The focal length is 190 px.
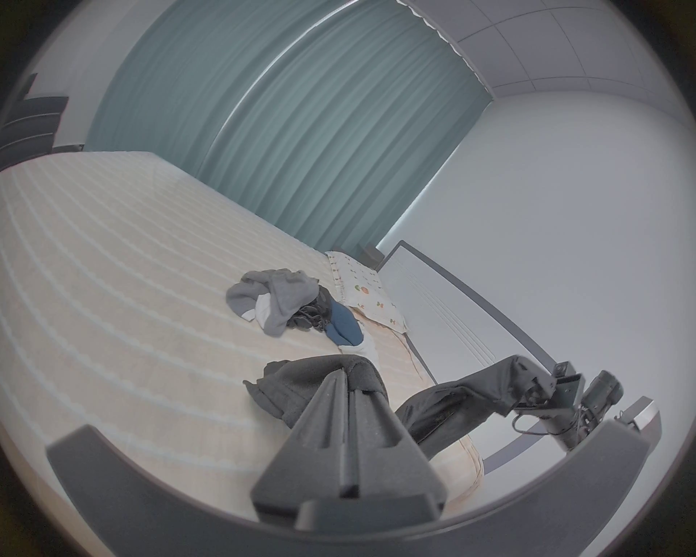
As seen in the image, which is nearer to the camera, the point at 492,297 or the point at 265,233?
the point at 492,297

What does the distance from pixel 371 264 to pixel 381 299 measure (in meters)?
0.68

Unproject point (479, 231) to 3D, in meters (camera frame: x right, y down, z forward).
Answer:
(0.780, -0.271, 0.948)

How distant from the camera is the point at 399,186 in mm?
1585

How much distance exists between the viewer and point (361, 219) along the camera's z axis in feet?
5.48

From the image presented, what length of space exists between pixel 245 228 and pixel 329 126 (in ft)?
3.51

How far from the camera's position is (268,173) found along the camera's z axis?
1300 mm

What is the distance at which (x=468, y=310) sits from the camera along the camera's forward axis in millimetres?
799

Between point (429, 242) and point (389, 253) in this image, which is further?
point (389, 253)

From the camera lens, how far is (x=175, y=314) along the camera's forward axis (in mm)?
298

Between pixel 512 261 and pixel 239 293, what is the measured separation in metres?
1.11

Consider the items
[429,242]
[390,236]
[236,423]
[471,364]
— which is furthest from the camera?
[390,236]

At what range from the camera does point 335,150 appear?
4.348 ft

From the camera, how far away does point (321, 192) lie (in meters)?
1.47

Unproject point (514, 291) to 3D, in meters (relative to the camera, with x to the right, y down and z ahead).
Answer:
(0.738, 0.058, 0.651)

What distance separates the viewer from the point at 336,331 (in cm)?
60.8

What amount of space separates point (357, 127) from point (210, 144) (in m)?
1.17

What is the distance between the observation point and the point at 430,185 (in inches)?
61.51

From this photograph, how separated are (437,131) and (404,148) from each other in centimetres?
41.4

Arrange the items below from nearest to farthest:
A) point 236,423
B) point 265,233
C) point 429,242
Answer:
point 236,423, point 265,233, point 429,242

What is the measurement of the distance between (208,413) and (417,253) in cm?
134.9

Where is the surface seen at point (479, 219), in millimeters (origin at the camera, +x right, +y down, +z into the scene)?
(815, -356, 976)

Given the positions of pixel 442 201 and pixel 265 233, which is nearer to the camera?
pixel 265 233
